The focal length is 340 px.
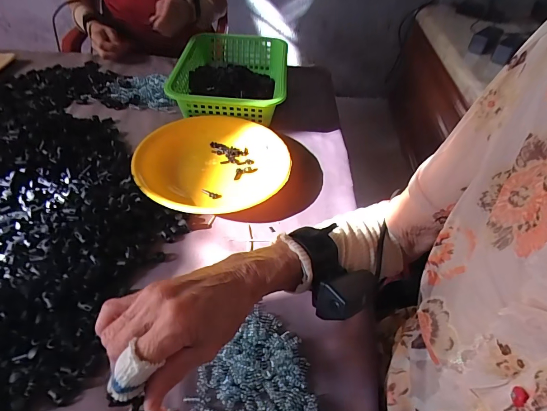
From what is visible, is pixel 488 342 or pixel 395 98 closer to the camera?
pixel 488 342

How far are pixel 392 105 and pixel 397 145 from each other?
191 mm

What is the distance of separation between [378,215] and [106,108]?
590 mm

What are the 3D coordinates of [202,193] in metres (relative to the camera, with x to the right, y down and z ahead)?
(-0.111, -0.018, 0.528)

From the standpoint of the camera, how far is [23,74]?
0.75m

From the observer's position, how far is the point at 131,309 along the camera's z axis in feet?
0.81

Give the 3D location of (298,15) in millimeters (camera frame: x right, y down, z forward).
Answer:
(119, -898, 1601)

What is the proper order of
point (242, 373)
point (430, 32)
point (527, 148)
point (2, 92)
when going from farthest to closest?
point (430, 32)
point (2, 92)
point (242, 373)
point (527, 148)

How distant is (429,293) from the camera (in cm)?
28.6

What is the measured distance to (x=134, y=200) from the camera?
0.48 m

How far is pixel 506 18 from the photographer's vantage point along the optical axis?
1358 millimetres

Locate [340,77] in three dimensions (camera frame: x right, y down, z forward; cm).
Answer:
(31.6, -60.2, 159.1)

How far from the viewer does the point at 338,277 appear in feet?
1.04

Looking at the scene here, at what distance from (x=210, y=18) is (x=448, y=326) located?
96.0 centimetres

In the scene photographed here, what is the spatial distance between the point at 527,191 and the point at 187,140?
50.6 cm

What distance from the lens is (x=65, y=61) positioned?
853 millimetres

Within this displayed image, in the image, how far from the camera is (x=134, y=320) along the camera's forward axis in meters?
0.23

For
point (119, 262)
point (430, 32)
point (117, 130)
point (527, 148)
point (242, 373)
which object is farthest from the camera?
point (430, 32)

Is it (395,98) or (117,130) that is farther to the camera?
(395,98)

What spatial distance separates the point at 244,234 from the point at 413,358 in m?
0.26

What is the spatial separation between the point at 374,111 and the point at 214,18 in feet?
3.16

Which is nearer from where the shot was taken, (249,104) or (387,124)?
(249,104)

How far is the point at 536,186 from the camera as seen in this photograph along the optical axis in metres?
0.21
